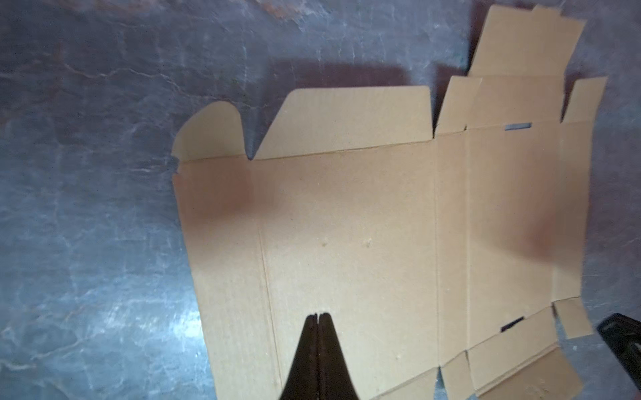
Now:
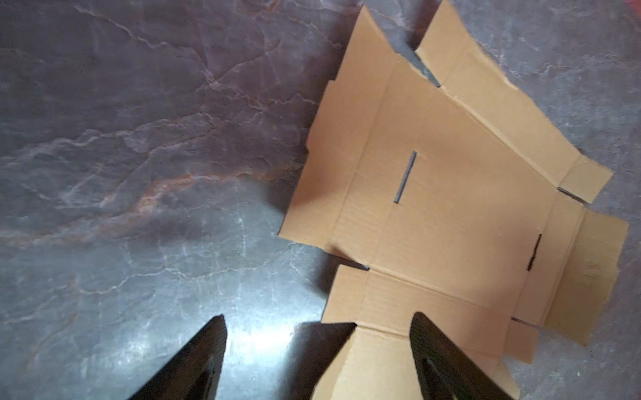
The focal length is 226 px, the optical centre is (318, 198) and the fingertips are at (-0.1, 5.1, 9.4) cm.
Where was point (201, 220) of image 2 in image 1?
[204, 34]
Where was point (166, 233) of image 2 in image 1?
[166, 35]
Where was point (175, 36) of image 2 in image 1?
out of view
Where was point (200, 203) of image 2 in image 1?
[205, 15]
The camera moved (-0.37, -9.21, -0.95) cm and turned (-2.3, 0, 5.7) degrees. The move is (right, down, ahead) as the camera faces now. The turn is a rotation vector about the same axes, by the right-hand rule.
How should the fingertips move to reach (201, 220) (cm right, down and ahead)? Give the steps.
Match in image 1: (204, 34)
Lens distortion: small
Corrected for the turn = (204, 34) rotated by (2.3, 0, -5.7) degrees = (184, 32)
Disparity in y = 32 - 220 = -188 px
Pixels from centre = 32 - 198 = -166 px
Depth = (focal length * move down - pixels from centre * move ahead) / disparity = (226 * (-9.21) - (-166) * (-0.95)) / (-188) = (-2081.46 - 157.7) / (-188) = -2239.16 / (-188) = 11.9 cm
Right of the camera = (x - centre x) * depth / focal length = (201 - 318) * 11.9 / 226 = -6.2 cm
Down from the camera = (y - centre y) * depth / focal length = (220 - 198) * 11.9 / 226 = 1.2 cm
Offset = (right, down, depth) - fingertips = (-6.2, 1.2, 11.9) - (-0.1, 5.1, 9.4) = (-6.1, -3.9, 2.5) cm
If I closed now, would that point be between the fingertips? no
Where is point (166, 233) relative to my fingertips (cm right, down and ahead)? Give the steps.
Match in image 1: (166, 35)
Lens distortion: small
Corrected for the turn = (166, 35) rotated by (2.3, 0, -5.7) degrees = (145, 37)
Disparity in y = 37 - 233 = -196 px
Pixels from centre = 37 - 198 = -161 px
Depth = (focal length * move down - pixels from centre * move ahead) / disparity = (226 * (-9.21) - (-161) * (-0.95)) / (-196) = (-2081.46 - 152.95) / (-196) = -2234.41 / (-196) = 11.4 cm
Right of the camera = (x - centre x) * depth / focal length = (166 - 318) * 11.4 / 226 = -7.7 cm
Down from the camera = (y - centre y) * depth / focal length = (233 - 198) * 11.4 / 226 = 1.8 cm
Offset = (right, down, depth) - fingertips = (-7.7, 1.8, 11.4) - (-0.1, 5.1, 9.4) = (-7.6, -3.3, 2.0) cm
If I closed now, would that point be between the fingertips? no
